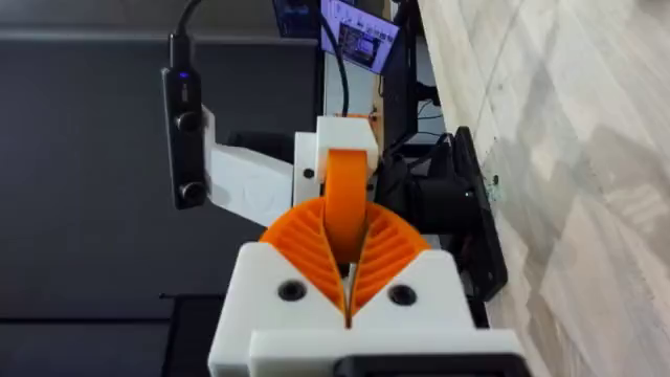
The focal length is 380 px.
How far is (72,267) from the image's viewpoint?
2335 mm

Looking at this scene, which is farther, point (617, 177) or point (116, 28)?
point (116, 28)

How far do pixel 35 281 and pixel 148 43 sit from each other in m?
2.047

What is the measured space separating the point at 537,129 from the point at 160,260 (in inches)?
96.33

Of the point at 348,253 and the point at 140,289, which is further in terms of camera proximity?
the point at 140,289

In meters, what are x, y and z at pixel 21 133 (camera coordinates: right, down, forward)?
(-2.357, -0.368, 2.833)

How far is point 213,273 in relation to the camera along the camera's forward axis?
2301 mm

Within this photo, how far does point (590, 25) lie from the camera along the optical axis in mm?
246

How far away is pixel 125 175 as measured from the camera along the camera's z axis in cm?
264.4

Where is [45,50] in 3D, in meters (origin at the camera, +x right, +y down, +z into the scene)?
(-2.496, -1.125, 3.246)

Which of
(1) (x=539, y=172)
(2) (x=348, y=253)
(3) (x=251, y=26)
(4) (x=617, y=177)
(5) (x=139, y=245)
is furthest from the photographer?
(3) (x=251, y=26)

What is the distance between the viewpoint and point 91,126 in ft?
9.361

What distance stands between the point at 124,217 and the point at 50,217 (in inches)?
19.17

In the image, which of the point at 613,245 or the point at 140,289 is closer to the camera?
the point at 613,245

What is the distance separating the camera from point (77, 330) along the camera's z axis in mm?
2156

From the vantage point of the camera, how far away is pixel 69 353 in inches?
82.60

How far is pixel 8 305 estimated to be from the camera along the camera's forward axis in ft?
7.346

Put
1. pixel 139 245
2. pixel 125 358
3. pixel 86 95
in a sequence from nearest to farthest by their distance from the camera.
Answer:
pixel 125 358 < pixel 139 245 < pixel 86 95

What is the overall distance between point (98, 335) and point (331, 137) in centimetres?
248.2

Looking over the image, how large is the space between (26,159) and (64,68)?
2.895 ft

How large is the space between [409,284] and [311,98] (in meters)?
2.881

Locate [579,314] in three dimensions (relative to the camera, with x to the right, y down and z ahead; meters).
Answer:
(0.161, 0.089, 0.257)

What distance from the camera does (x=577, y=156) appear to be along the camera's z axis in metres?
0.260
